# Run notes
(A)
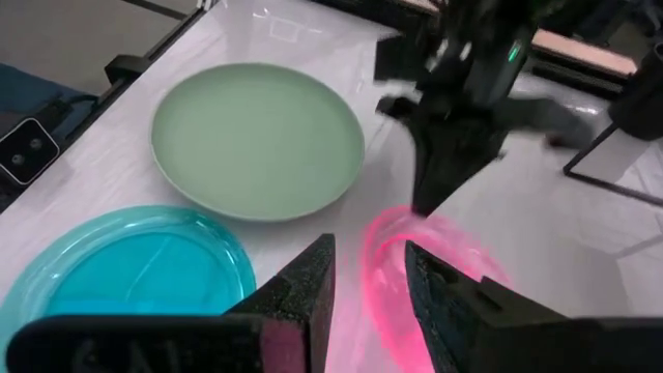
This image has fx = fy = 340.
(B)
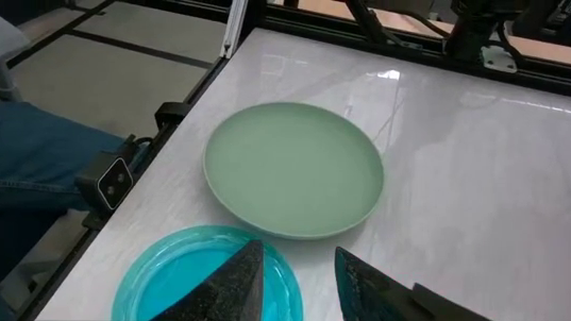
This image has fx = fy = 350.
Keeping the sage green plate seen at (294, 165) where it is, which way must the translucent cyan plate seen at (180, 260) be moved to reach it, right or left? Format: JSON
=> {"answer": "right"}
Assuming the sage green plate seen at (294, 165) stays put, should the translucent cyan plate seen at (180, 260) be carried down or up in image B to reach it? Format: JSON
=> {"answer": "up"}
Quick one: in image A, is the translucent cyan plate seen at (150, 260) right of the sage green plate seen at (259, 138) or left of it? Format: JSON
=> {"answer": "left"}
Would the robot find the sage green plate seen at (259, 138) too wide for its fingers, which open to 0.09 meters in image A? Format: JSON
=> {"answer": true}
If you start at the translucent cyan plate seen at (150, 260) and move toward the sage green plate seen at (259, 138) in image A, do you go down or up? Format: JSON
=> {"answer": "up"}
